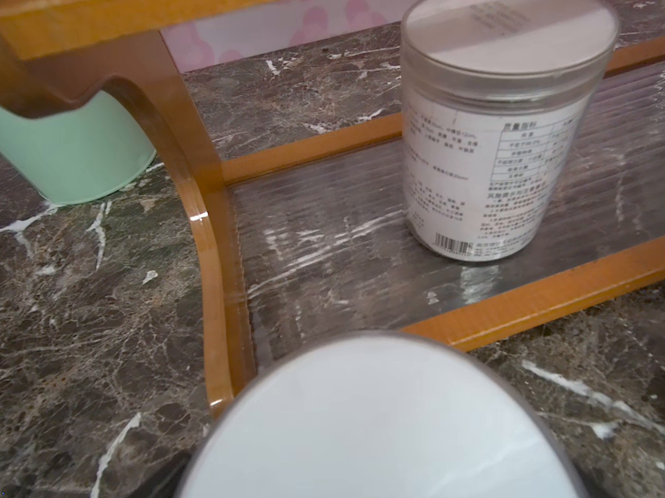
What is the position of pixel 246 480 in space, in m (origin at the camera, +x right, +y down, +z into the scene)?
(-0.017, 0.044, 0.071)

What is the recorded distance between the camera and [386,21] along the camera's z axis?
0.47 m

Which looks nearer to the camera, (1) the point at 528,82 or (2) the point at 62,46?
(2) the point at 62,46

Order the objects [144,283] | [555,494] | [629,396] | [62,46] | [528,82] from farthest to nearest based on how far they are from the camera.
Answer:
[144,283], [629,396], [528,82], [62,46], [555,494]

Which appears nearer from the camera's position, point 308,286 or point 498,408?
point 498,408

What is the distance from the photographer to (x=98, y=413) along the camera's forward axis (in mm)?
199

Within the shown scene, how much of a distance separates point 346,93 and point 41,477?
344mm

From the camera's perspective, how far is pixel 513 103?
0.13 meters

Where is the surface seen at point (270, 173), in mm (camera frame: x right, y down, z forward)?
(-46, -53, 283)

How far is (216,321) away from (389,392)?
0.12 metres

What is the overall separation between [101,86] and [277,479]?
0.12m

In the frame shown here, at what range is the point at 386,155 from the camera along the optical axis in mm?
280

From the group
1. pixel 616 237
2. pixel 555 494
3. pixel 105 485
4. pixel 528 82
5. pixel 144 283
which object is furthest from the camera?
pixel 144 283

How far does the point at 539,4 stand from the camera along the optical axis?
0.472 feet

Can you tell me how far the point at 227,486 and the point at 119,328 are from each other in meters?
0.19

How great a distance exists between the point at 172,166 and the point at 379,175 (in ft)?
0.47

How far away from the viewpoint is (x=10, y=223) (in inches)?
12.55

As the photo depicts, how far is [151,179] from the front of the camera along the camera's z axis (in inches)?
12.74

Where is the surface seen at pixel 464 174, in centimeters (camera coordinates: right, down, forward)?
(6.0, -3.1, 15.7)

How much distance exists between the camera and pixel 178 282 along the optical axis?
0.25 metres

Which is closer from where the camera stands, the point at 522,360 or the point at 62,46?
the point at 62,46

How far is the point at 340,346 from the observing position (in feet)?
0.28

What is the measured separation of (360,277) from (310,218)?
6.2cm
